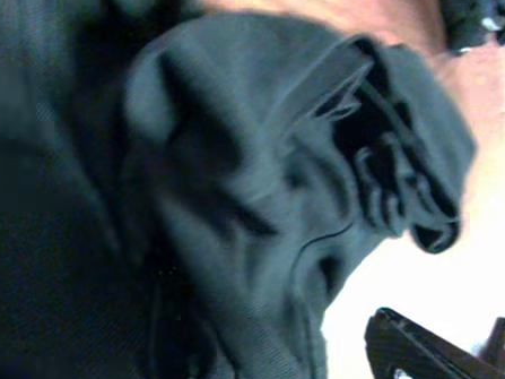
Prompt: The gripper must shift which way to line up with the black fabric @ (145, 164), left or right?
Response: I'm going with left.

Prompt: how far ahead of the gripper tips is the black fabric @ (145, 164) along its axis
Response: Approx. 3.1 centimetres.

